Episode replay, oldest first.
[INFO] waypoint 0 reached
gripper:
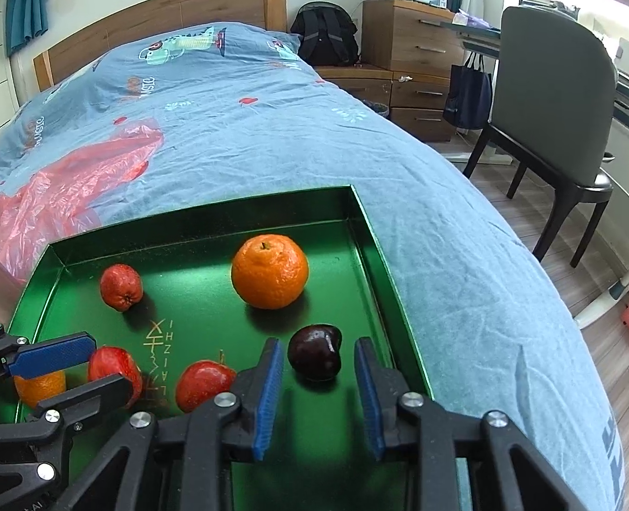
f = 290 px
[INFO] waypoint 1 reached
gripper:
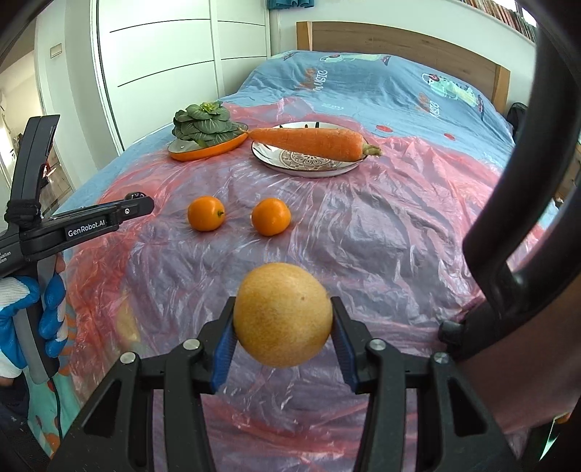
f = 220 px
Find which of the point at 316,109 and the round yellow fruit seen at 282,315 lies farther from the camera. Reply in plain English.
The point at 316,109 is the farther one.

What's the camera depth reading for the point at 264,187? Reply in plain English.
Around 27.4 centimetres.

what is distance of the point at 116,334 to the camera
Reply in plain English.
Its depth is about 14.8 centimetres.

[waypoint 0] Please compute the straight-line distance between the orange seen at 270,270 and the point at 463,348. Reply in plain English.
My estimate is 11.6 centimetres.

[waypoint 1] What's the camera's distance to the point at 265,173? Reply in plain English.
29.9 centimetres or so.

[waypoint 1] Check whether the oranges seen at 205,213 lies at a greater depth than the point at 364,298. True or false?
True.

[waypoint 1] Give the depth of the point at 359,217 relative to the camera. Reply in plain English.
Roughly 22.1 centimetres from the viewpoint.

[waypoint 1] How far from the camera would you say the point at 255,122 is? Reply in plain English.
Around 44.8 centimetres.

